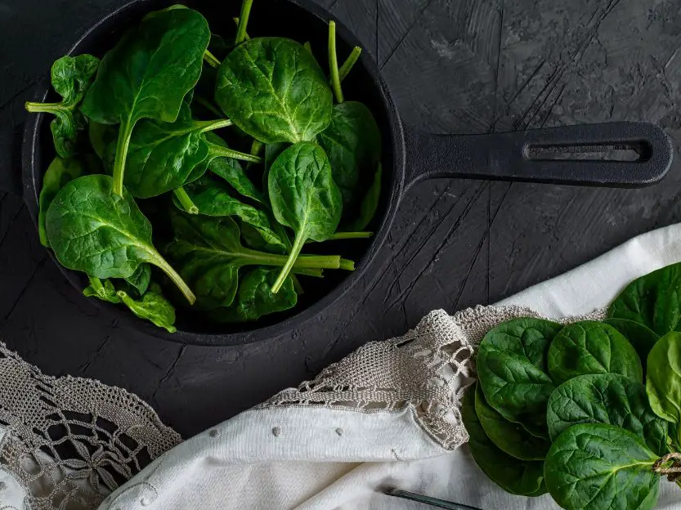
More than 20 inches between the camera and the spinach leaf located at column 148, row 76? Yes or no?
Yes.
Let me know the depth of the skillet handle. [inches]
Maybe 29.2 inches.
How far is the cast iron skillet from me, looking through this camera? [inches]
Somewhere near 28.2 inches.
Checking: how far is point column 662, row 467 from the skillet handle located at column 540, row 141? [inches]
9.1 inches
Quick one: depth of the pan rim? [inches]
It's roughly 28.2 inches from the lens.
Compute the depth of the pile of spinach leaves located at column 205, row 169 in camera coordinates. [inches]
The camera is 27.3 inches from the pile of spinach leaves located at column 205, row 169.
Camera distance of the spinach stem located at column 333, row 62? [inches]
Its depth is about 28.9 inches.
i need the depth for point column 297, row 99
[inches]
It's 28.1 inches away.
